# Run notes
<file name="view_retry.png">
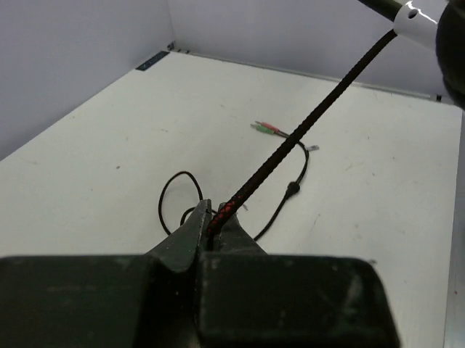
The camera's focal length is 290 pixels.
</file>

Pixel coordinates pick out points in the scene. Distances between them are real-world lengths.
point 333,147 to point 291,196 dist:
13 centimetres
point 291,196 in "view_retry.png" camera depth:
41 centimetres
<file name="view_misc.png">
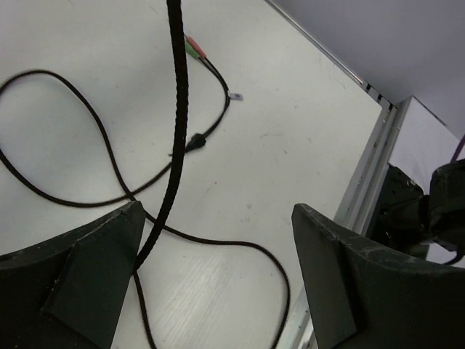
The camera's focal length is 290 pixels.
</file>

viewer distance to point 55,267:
8 centimetres
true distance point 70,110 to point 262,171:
23 centimetres
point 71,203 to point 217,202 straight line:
15 centimetres
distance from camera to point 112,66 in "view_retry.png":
67 centimetres
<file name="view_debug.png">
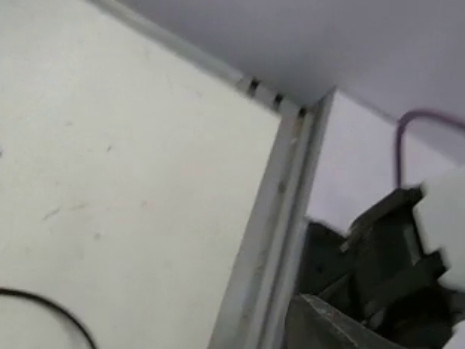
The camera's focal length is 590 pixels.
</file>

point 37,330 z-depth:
35 centimetres
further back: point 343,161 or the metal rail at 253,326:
point 343,161
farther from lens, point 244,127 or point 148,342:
point 244,127
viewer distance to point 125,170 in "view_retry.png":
47 centimetres
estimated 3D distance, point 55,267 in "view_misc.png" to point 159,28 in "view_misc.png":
38 centimetres
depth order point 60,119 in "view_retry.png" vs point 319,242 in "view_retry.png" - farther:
point 60,119 in "view_retry.png"
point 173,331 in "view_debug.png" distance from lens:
40 centimetres
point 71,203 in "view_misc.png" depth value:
27 centimetres
